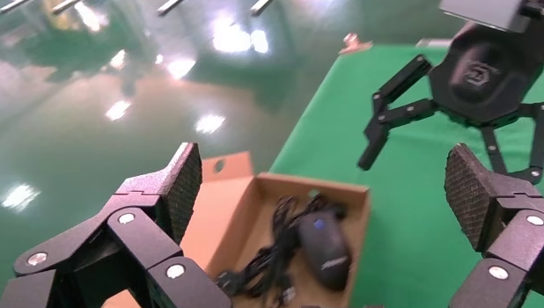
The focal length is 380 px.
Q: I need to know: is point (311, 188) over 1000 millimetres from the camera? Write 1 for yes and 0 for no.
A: 0
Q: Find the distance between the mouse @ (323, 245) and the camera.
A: 493 millimetres.
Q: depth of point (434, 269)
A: 482 millimetres.
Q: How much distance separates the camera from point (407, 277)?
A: 487 millimetres.
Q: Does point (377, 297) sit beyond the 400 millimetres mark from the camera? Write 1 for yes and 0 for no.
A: 1
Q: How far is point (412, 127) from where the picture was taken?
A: 658 millimetres.
